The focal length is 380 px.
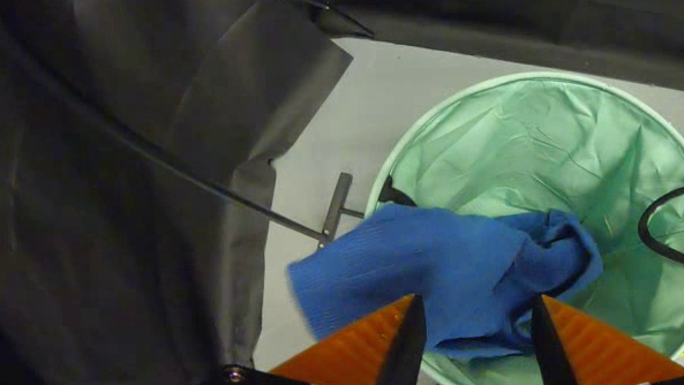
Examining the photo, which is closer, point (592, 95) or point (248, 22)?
point (592, 95)

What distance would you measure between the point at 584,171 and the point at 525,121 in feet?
0.485

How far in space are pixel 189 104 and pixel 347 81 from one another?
1.392 feet

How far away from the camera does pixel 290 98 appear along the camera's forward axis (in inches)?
36.20

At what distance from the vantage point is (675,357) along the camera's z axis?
0.214m

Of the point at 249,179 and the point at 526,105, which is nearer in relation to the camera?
the point at 526,105

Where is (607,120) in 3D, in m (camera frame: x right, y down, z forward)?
(0.303, -0.091, 0.339)

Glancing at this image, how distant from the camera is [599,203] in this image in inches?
18.05

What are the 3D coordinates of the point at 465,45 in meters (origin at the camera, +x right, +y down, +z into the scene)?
(0.298, -0.429, 0.839)

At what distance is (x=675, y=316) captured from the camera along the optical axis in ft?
0.821

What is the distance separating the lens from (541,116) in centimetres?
39.4

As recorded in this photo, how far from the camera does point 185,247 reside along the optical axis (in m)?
0.743

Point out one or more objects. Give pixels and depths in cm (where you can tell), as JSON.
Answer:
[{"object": "blue garment", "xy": [452, 277]}, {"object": "green laundry hamper", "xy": [579, 144], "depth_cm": 41.2}]

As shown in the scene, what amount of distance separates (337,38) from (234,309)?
83.7 centimetres

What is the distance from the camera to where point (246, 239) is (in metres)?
0.861

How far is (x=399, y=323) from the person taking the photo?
0.436 ft

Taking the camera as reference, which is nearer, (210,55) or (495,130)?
(495,130)

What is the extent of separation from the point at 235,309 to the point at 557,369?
81.9cm
